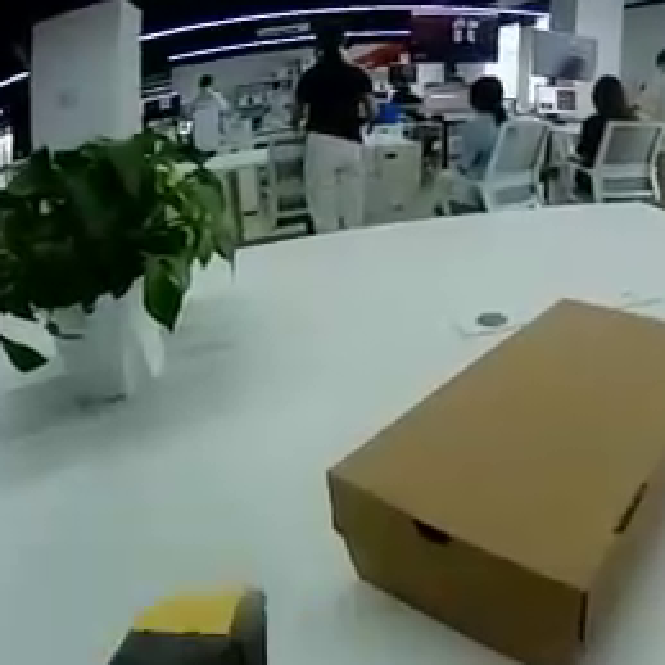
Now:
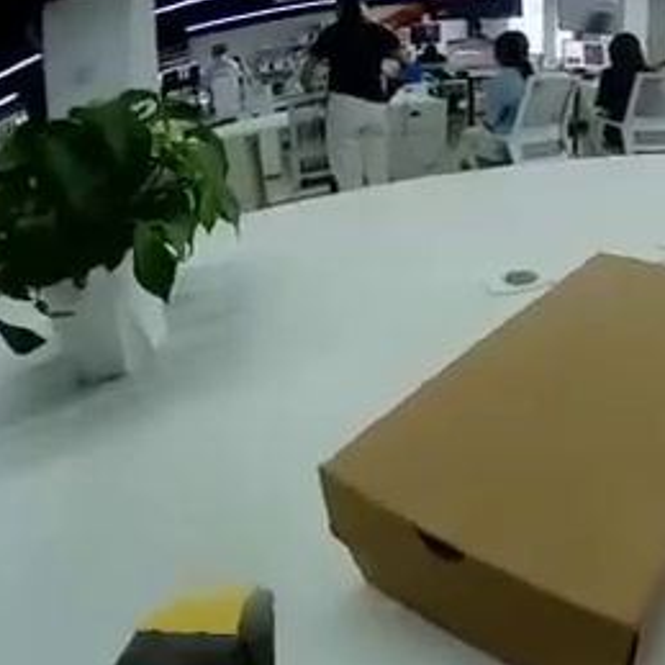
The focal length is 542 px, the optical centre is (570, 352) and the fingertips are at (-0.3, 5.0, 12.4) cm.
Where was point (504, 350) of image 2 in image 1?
[478, 382]
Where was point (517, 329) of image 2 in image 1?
[489, 365]
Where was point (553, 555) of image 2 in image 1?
[521, 538]
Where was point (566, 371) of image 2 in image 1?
[531, 399]
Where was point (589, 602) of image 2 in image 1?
[549, 571]
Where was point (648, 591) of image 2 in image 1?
[598, 566]
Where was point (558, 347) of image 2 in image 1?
[525, 380]
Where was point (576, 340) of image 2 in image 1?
[540, 374]
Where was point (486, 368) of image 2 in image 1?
[464, 396]
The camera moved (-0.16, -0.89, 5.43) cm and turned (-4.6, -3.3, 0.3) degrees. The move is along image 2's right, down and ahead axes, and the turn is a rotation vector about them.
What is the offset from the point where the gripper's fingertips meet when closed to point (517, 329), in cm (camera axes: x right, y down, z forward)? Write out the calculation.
In image 1: (489, 365)
Lens distortion: small
With the camera's turn undone = (489, 365) rotated by (4.6, 3.3, -0.3) degrees = (521, 322)
Parallax in y = 322 - 329 = -7 px, too small to triangulate
Depth ≈ 33.0 cm
Right of the camera = (x - centre x) × depth / focal length = (517 - 570) × 33.0 / 542 = -3.2 cm
Down from the camera = (y - centre y) × depth / focal length = (329 - 352) × 33.0 / 542 = -1.4 cm
Offset = (right, down, depth) - fingertips = (-3.2, -1.4, 33.0) - (-0.3, 5.0, 12.4) = (-2.9, -6.4, 20.6) cm
Between the fingers? no
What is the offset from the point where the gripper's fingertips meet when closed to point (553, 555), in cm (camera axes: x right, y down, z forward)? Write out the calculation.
In image 1: (521, 538)
Lens distortion: small
With the camera's turn undone = (521, 538) rotated by (4.6, 3.3, -0.3) degrees = (554, 490)
Parallax in y = 490 - 555 = -65 px
Pixels from centre = 490 - 352 = 138 px
Depth = (focal length × move down - pixels from centre × move ahead) / parallax = (542 × (-0.89) - 138 × 5.43) / (-65) = (-482.38 - 749.34) / (-65) = -1231.72 / (-65) = 18.9 cm
Right of the camera ≈ -0.6 cm
Down from the camera ≈ 7.4 cm
Offset = (right, down, depth) - fingertips = (-0.6, 7.4, 18.9) - (-0.3, 5.0, 12.4) = (-0.3, 2.4, 6.5) cm
Between the fingers? no
